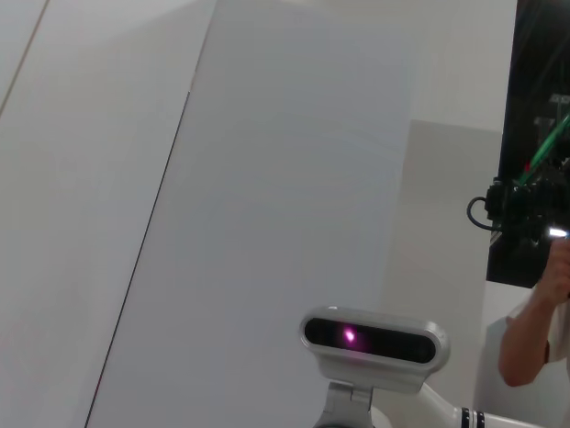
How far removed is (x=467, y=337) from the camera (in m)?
1.842

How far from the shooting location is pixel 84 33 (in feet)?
2.173

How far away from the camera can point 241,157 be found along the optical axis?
959 mm

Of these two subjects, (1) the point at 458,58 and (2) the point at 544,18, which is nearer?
(1) the point at 458,58

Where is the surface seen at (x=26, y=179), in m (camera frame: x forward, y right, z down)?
(0.591, -0.273, -0.036)

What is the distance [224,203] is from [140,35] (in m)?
0.289

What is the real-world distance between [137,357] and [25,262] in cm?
28.9

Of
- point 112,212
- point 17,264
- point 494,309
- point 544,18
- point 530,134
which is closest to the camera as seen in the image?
point 17,264

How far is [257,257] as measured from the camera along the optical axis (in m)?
0.895

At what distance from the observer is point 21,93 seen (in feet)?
1.855

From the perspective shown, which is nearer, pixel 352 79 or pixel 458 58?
pixel 352 79

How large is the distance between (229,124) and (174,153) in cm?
10.8

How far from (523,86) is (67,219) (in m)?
5.556

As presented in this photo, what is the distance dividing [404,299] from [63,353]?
53.33 inches

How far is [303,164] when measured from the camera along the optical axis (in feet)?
3.139

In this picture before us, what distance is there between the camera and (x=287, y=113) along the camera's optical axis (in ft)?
3.254

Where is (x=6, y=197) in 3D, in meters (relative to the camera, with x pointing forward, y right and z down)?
(0.564, -0.280, -0.016)

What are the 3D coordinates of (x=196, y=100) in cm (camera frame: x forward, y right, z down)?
(99.5, -15.7, -20.2)

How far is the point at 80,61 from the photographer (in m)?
0.661

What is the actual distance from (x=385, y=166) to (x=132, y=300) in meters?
0.473

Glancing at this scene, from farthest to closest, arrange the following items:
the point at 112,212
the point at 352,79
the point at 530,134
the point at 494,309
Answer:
the point at 530,134
the point at 494,309
the point at 352,79
the point at 112,212

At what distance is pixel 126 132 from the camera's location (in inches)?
31.30

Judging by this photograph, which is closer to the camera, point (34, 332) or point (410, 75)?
point (34, 332)
